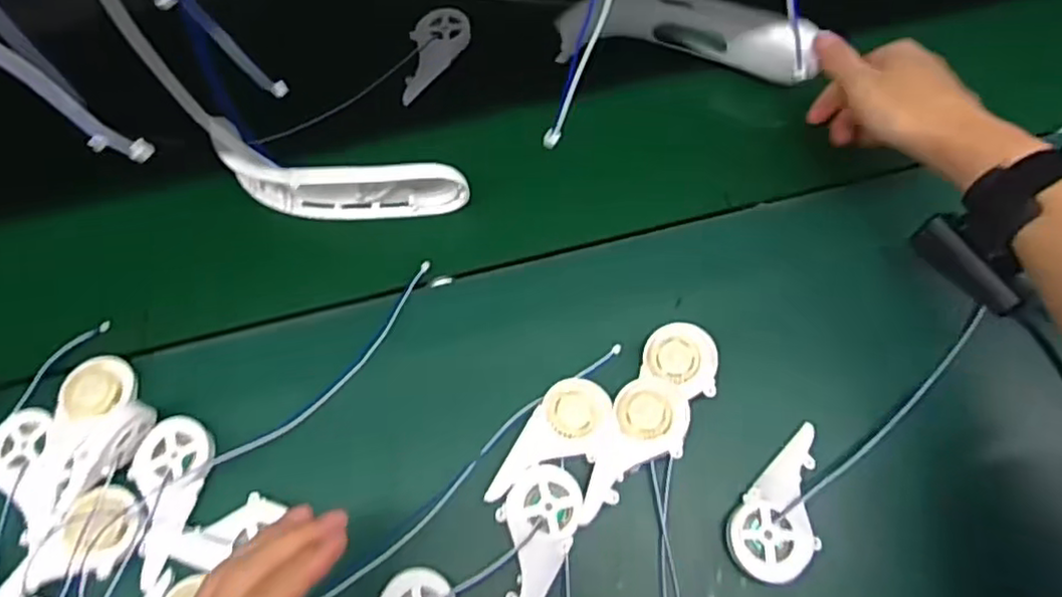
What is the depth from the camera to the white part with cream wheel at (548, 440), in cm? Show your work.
Opposite edges: (571, 378), (498, 501)
Real size across the line of sight: about 8.6 cm
Size in pixels = sqrt((571 - 498)^2 + (501 - 378)^2) = 143 px
Focal length: about 670 px
Depth = focal length * real size / size in pixels = 670 * 8.6 / 143 = 40.3 cm
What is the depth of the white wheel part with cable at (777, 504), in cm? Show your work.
Opposite edges: (788, 440), (795, 581)
Real size across the line of sight: about 8.2 cm
Size in pixels = sqrt((795 - 788)^2 + (581 - 440)^2) = 141 px
Depth = focal length * real size / size in pixels = 670 * 8.2 / 141 = 39.0 cm
